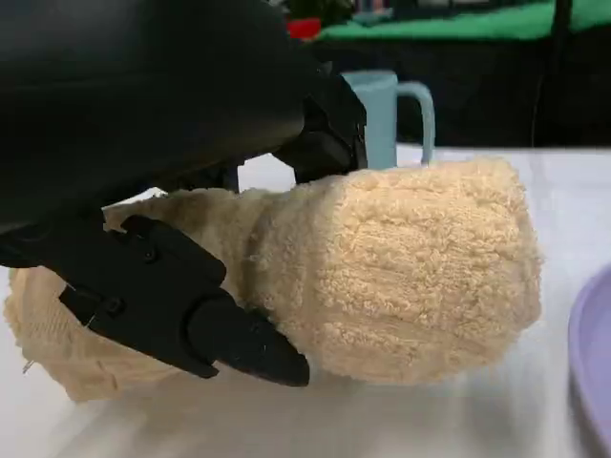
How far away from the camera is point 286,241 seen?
10.9 centimetres

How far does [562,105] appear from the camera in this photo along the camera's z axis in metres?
0.612

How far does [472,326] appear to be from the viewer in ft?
0.302

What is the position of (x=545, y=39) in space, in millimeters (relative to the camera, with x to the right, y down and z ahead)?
(371, -303, 586)

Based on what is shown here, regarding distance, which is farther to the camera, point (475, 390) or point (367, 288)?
point (475, 390)

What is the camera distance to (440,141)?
2.409ft

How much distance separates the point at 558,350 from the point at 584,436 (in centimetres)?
4.0

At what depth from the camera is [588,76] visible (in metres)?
0.580

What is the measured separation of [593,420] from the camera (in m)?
0.109

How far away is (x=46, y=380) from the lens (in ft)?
0.621

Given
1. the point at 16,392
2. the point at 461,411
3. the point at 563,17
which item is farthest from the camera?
the point at 563,17

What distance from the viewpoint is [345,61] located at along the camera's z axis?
0.762 m

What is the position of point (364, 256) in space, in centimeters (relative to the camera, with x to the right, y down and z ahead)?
(1.4, 0.7, 9.6)

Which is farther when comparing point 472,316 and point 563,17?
point 563,17

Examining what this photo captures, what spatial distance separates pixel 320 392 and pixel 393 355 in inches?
2.93

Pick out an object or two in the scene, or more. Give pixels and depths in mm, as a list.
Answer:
- mug (387, 118): 260 mm
- towel (401, 277): 94 mm

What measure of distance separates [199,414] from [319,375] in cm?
5.4

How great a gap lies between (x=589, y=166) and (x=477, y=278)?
306 millimetres
